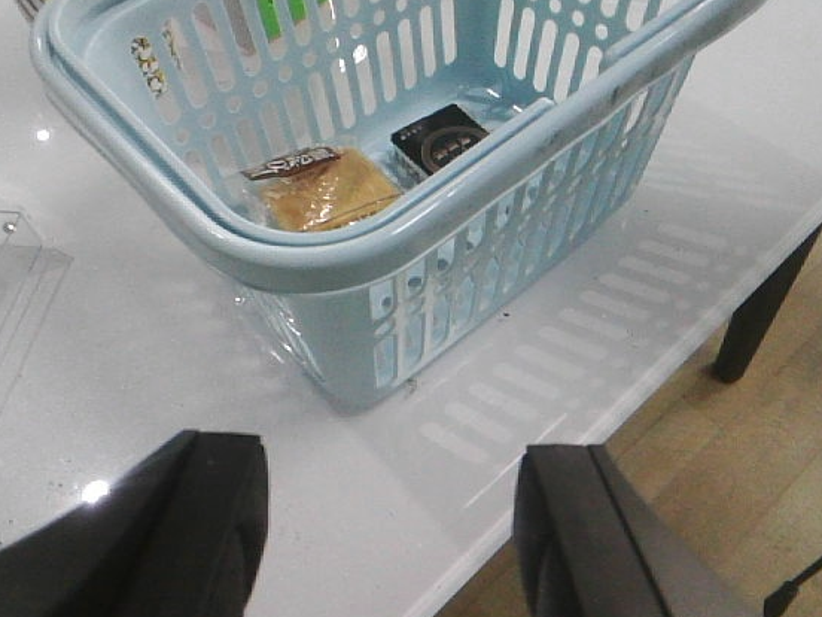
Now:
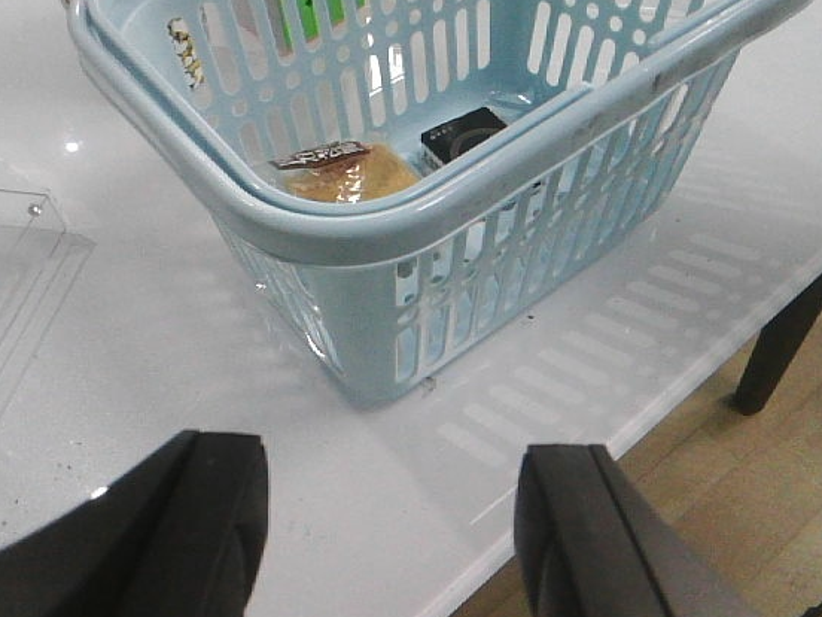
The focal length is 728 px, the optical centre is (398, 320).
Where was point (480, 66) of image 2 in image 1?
[447, 62]
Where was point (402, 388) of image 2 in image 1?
[384, 391]
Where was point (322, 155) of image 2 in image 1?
[293, 163]
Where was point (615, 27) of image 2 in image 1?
[578, 22]
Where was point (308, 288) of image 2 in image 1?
[287, 309]
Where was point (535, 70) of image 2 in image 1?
[502, 64]
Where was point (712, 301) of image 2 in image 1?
[682, 290]
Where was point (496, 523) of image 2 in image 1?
[480, 520]
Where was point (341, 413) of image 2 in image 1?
[326, 418]
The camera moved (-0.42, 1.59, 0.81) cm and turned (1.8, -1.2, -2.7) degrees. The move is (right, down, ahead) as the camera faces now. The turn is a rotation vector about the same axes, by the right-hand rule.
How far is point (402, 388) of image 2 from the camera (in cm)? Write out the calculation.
Same point in image 1: (384, 391)
Lens distortion: small
Corrected for the turn = (384, 391) rotated by (-1.8, 1.2, 2.7) degrees = (395, 414)
Shift in y = 414 - 388 = 26 px
Pixels from centre = 414 - 320 = 94 px
Depth = (focal length * move down - pixels from centre * move ahead) / shift = (728 * 1.59 - 94 * 0.81) / 26 = (1157.52 - 76.14) / 26 = 1081.38 / 26 = 41.6 cm
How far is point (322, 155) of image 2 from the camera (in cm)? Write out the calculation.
Same point in image 1: (293, 163)
Lens distortion: small
Corrected for the turn = (293, 163) rotated by (-1.8, 1.2, 2.7) degrees = (316, 183)
Shift in y = 183 - 155 = 28 px
Pixels from centre = 183 - 320 = -137 px
Depth = (focal length * move down - pixels from centre * move ahead) / shift = (728 * 1.59 - (-137) * 0.81) / 28 = (1157.52 - (-110.97)) / 28 = 1268.49 / 28 = 45.3 cm
